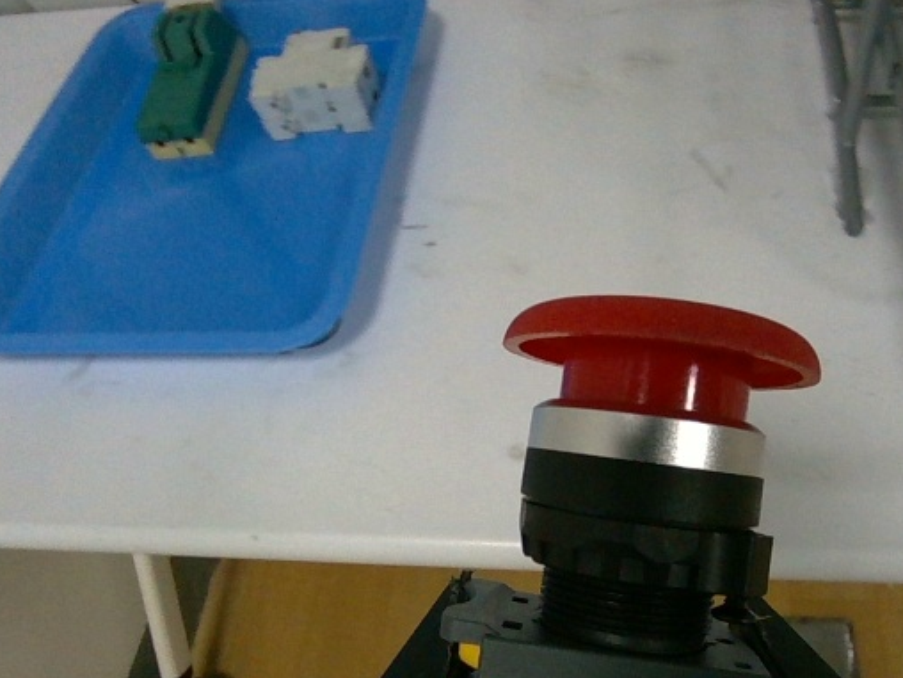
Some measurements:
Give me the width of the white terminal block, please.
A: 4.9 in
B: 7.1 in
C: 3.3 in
C: 3.3 in
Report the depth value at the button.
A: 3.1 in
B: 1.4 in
A: 3.1 in
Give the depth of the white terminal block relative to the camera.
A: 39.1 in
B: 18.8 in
B: 18.8 in
